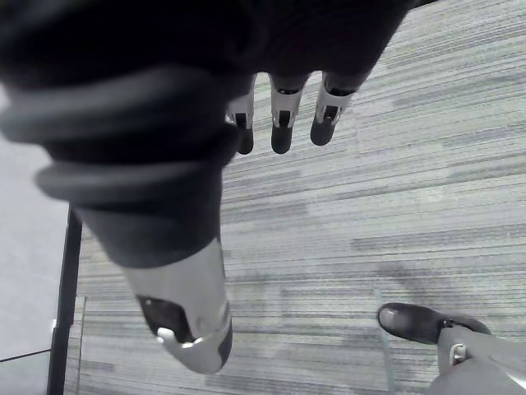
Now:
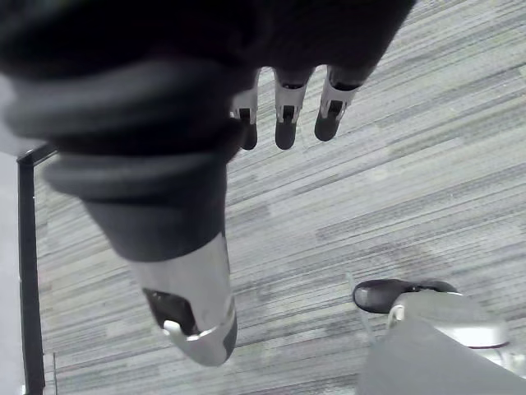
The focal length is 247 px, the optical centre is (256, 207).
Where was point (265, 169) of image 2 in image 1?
[311, 168]
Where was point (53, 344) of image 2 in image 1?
[86, 289]
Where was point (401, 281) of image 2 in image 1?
[432, 311]
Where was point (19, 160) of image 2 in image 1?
hidden
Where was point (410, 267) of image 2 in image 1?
[445, 299]
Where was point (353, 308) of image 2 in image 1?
[375, 325]
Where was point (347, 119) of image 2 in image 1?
[409, 131]
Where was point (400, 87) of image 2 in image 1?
[477, 107]
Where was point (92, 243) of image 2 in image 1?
hidden
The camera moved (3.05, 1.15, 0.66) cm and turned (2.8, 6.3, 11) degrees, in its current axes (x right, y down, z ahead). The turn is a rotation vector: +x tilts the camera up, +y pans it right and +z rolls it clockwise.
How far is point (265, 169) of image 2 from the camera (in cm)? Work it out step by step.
Same point in image 1: (311, 168)
Lens distortion: small
Corrected for the turn = (311, 168) rotated by (-2.8, -6.3, -11) degrees = (276, 174)
Shift in x = 276 - 265 = 11 px
Pixels from centre = 276 - 256 = 20 px
Depth = (focal length · move right - pixels from centre · move ahead) / shift = (247 · 3.05 - 20 · 0.66) / 11 = (753.35 - 13.2) / 11 = 740.15 / 11 = 67.3 cm
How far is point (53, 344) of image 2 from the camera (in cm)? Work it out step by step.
Same point in image 1: (86, 289)
Lens distortion: small
Corrected for the turn = (86, 289) rotated by (-2.8, -6.3, -11) degrees = (61, 348)
Shift in x = 61 - 53 = 8 px, too small to triangulate
Depth by eye ≈ 82.8 cm
